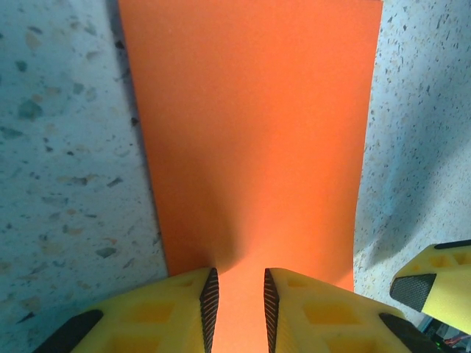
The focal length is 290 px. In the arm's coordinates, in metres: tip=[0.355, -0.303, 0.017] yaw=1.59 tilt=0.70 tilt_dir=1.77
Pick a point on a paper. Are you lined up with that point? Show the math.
Paper: at (236, 304)
Where the gripper would land if lowered vertically: (228, 271)
Offset right in the image ≈ 0.005 m
Offset up in the image ≈ -0.018 m
Image right, in the arm's axes = (cos(yaw), sin(yaw)) = (cos(1.59), sin(1.59)) = (-0.019, 1.000)
Image up, in the arm's axes = (-sin(yaw), cos(yaw)) = (-1.000, -0.019)
Move = offset right * image right + offset up * image up = 0.005 * (-0.019, 1.000) + (-0.018) * (-1.000, -0.019) = (0.018, 0.005) m
Target = tip + move = (0.355, -0.303) + (0.018, 0.005) = (0.373, -0.298) m
Distance to move = sqrt(0.018^2 + 0.005^2) = 0.019 m
Lined up (within 0.02 m)? 0.019 < 0.02, so yes
